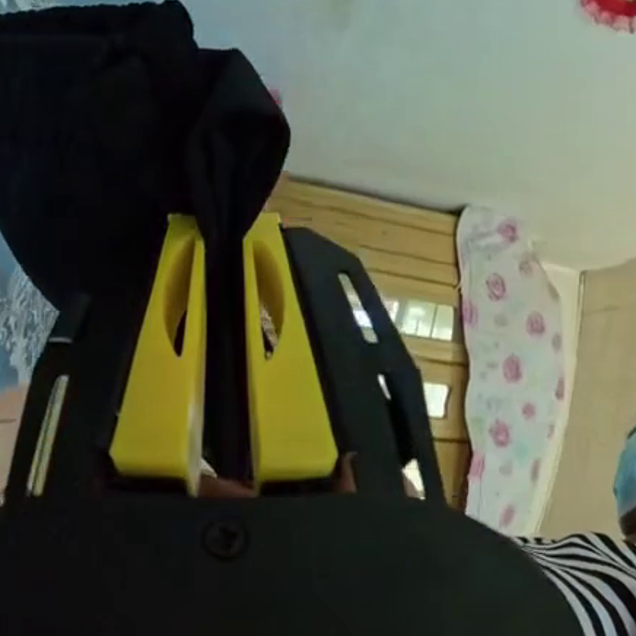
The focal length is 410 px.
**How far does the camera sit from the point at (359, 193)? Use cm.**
211.8

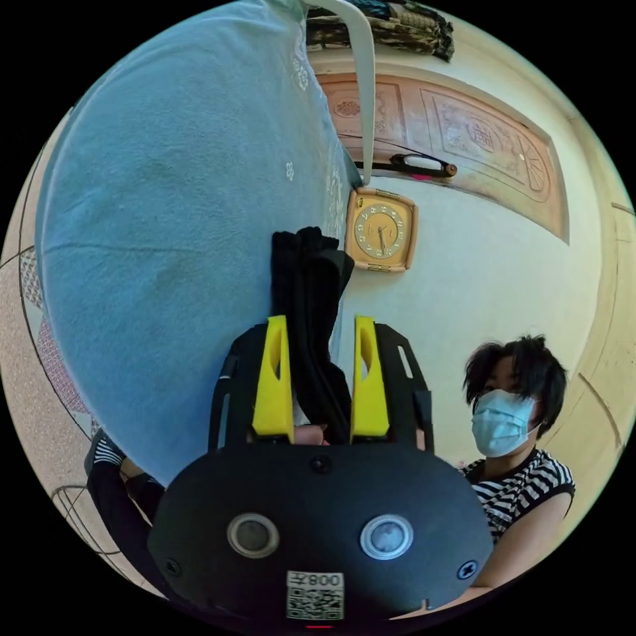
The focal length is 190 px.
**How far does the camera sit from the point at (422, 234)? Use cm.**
75.8

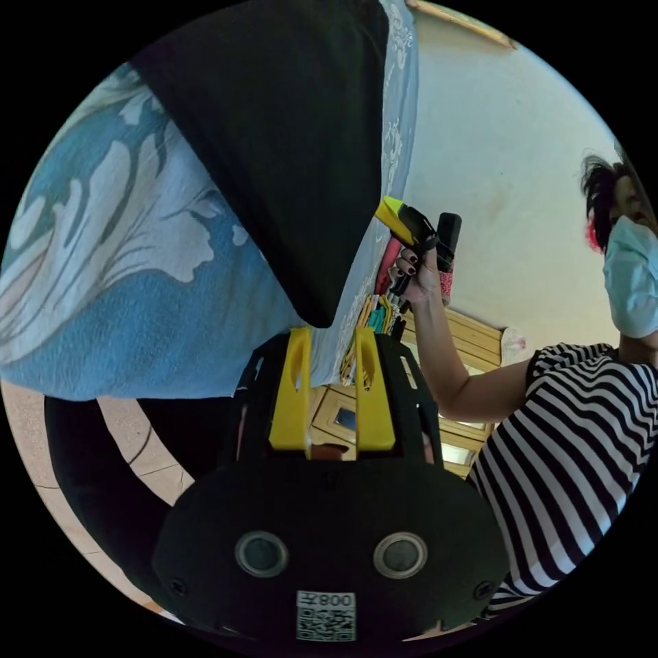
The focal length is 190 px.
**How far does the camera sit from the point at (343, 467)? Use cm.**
5.0

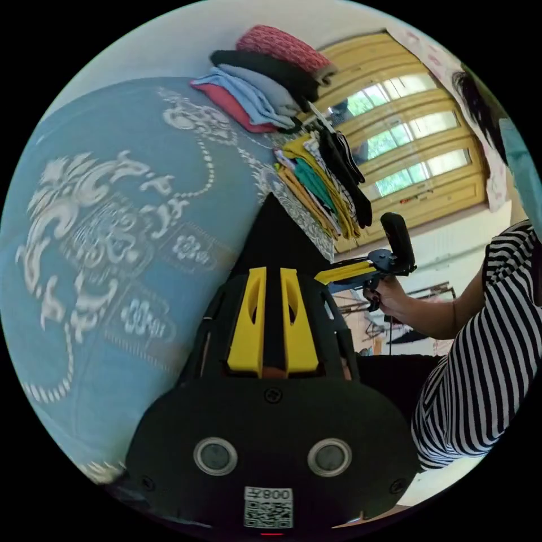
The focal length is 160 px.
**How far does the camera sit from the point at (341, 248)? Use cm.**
203.6

